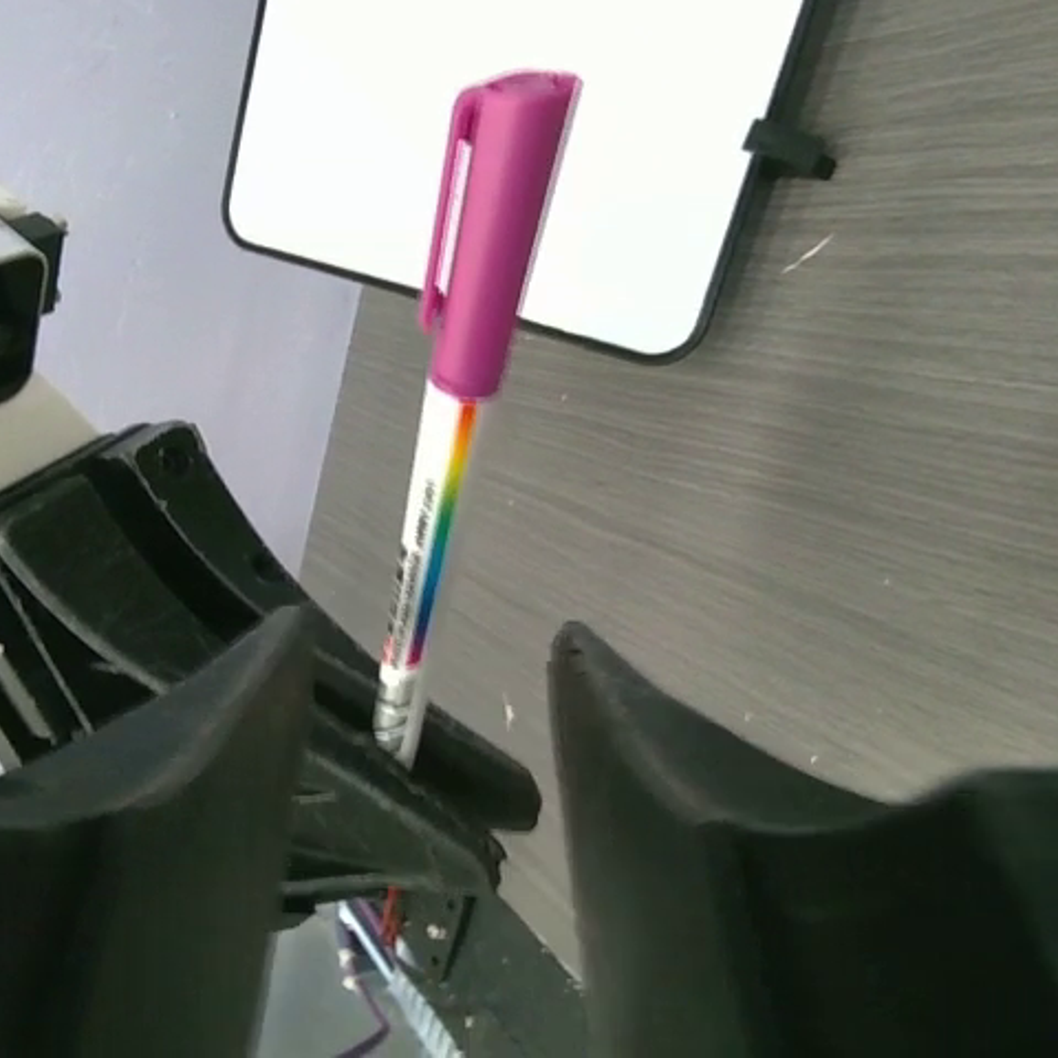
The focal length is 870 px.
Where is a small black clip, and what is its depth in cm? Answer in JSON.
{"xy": [790, 153], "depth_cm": 35.7}
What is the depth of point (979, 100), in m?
0.316
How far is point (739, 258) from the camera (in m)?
0.401
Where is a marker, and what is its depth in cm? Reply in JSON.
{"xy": [508, 120], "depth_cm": 9.7}
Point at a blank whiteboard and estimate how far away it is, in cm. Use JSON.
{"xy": [355, 82], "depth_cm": 45.2}
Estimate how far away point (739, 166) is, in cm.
37.0
